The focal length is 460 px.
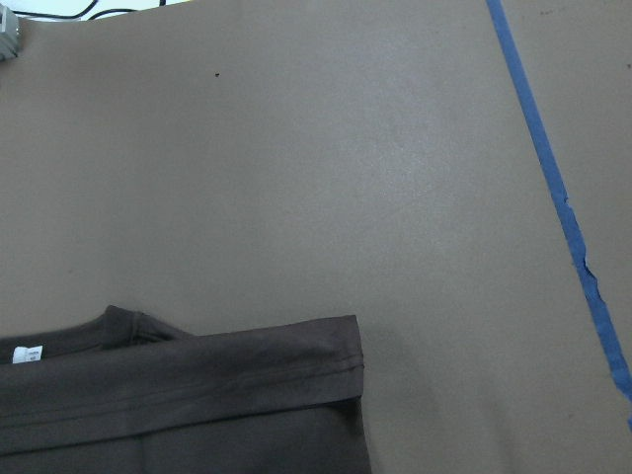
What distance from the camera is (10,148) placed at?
34.4 cm

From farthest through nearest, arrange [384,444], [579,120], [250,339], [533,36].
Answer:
[533,36] → [579,120] → [250,339] → [384,444]

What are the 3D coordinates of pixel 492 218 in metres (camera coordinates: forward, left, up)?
(0.293, -0.112, 0.011)

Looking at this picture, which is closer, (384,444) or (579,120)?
(384,444)

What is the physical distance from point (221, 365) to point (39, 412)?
115mm

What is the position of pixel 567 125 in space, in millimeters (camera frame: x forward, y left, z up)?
(309, -170, 74)

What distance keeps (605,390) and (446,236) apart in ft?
0.40

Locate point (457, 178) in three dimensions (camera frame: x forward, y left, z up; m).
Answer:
(0.304, -0.094, 0.038)

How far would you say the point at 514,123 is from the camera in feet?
1.03

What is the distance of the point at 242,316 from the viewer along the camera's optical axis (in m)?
0.29

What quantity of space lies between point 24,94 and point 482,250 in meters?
0.36

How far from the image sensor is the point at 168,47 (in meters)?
0.36

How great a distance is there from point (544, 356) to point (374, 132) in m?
0.18

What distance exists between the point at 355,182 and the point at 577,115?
159 mm

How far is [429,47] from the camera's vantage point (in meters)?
0.34

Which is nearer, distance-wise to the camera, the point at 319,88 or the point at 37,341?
the point at 37,341

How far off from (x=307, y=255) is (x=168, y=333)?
3.95 inches

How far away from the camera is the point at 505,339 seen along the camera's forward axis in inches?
10.57

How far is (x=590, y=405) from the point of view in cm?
25.3

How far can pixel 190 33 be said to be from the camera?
364 mm

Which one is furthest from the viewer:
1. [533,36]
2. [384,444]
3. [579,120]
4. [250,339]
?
[533,36]

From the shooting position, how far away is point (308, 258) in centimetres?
29.6

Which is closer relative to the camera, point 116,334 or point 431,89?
point 116,334
